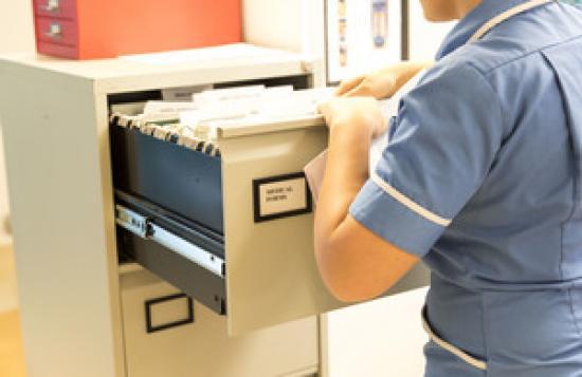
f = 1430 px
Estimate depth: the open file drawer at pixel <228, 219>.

215 cm

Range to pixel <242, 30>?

308 cm

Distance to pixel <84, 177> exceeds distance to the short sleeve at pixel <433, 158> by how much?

87 cm

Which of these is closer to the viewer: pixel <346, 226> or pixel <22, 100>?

pixel <346, 226>

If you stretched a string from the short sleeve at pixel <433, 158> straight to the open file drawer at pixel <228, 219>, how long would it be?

43 cm

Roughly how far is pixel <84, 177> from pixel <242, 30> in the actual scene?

58 cm

